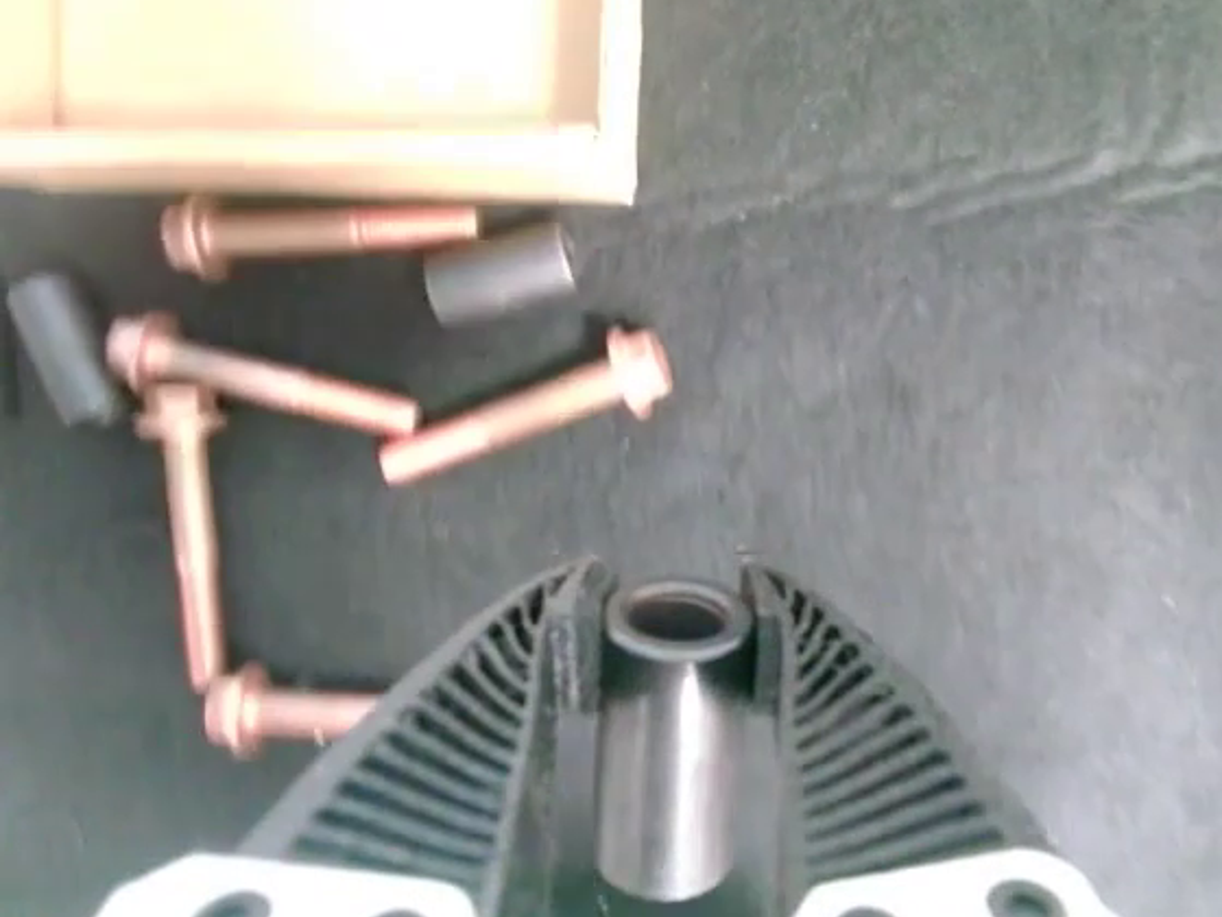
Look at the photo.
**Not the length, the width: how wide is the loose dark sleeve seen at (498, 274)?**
0.018 meters

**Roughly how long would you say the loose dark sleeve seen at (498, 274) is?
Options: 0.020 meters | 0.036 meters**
0.036 meters

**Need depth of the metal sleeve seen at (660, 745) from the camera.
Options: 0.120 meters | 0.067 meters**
0.120 meters

